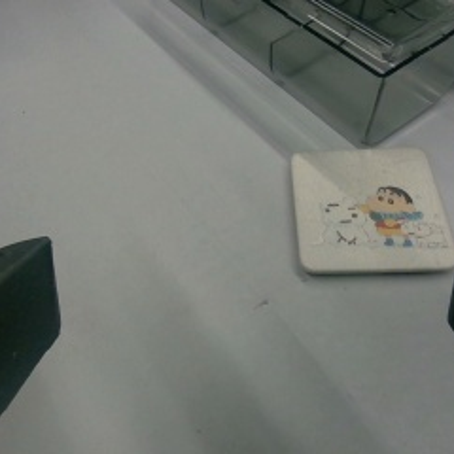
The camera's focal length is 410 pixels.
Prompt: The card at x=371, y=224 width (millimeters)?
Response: 58 mm

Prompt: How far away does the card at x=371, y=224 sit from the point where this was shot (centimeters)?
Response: 16.2 cm

